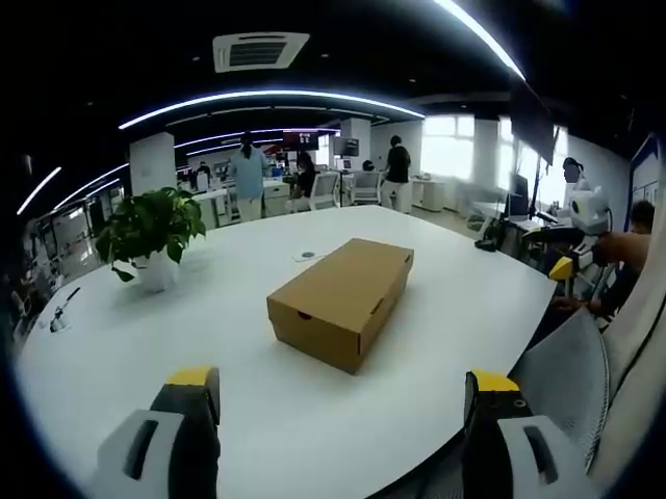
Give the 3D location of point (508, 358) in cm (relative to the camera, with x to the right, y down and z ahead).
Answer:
(30.2, 16.1, 29.3)

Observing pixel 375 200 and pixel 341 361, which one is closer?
pixel 341 361

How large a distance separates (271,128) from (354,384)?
21.848 feet

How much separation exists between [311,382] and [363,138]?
261.10 inches

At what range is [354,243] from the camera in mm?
511

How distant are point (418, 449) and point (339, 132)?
707.7cm

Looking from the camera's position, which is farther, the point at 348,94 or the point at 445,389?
the point at 348,94

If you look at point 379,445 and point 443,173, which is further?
point 443,173

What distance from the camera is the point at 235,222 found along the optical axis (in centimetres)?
279.1

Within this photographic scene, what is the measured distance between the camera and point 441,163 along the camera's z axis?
420.3cm

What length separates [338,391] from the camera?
0.900ft

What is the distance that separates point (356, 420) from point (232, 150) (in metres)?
6.798

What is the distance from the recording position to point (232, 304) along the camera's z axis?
450 mm

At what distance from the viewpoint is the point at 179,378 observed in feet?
0.237

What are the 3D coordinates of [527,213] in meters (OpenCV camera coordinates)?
(1.095, -0.338, 0.931)

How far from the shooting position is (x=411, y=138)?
4.625m

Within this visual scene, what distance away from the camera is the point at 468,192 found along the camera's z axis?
3.888m
